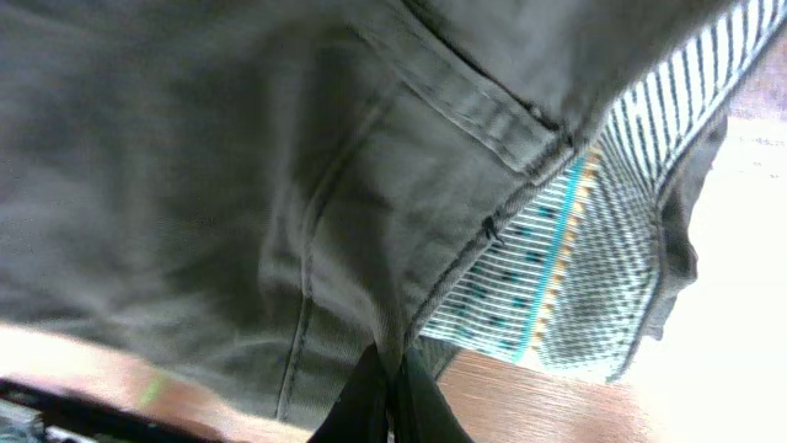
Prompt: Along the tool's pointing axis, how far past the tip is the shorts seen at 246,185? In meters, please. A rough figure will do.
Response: 0.08

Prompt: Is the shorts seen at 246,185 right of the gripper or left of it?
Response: left

